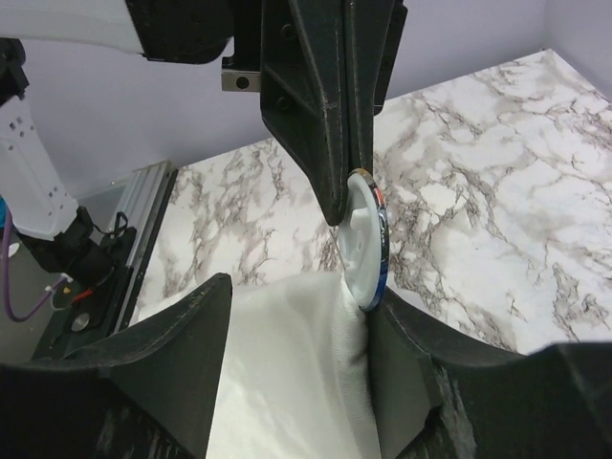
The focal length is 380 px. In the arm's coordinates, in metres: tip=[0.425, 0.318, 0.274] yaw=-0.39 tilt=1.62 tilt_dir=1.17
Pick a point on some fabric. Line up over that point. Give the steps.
Fabric: at (294, 399)
Where the gripper would land: (386, 441)
Offset right in the picture ≈ -0.088 m
Offset up in the picture ≈ 0.047 m
Picture right, in the arm's axes = (cos(yaw), sin(yaw)) = (cos(-0.39), sin(-0.39)) = (0.925, -0.380)
Picture up, in the arm's axes = (-sin(yaw), cos(yaw)) = (0.380, 0.925)
Move = offset right × picture right + offset up × picture up = -0.088 × (0.925, -0.380) + 0.047 × (0.380, 0.925) = (-0.064, 0.077) m
New position = tip + move = (0.425, 0.318) + (-0.064, 0.077) = (0.361, 0.395) m
Length of the move = √((-0.064)² + 0.077²) = 0.100 m
Lined up before moving (within 0.02 m)? 0.100 ≥ 0.02, so no
